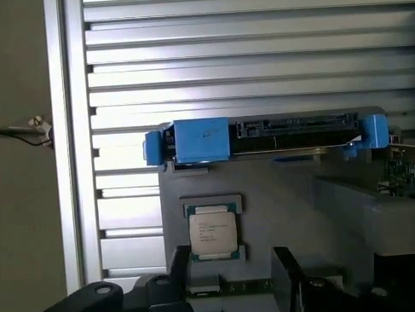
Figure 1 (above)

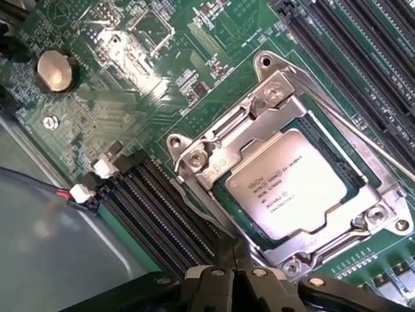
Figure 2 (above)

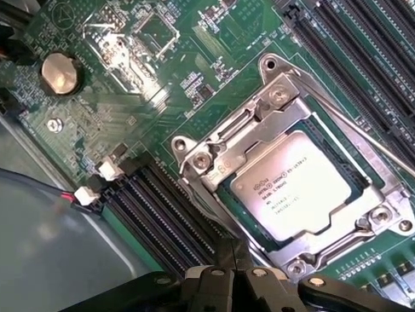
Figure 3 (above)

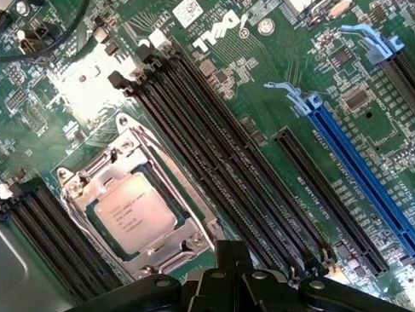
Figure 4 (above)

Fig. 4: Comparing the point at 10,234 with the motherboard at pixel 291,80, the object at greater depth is the point at 10,234.
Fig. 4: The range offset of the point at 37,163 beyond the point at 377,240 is 3.9 cm.
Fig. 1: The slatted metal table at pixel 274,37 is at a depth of 31.4 cm.
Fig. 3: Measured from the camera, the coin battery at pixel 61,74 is 16.6 cm away.
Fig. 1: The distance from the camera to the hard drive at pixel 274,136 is 16.2 cm.
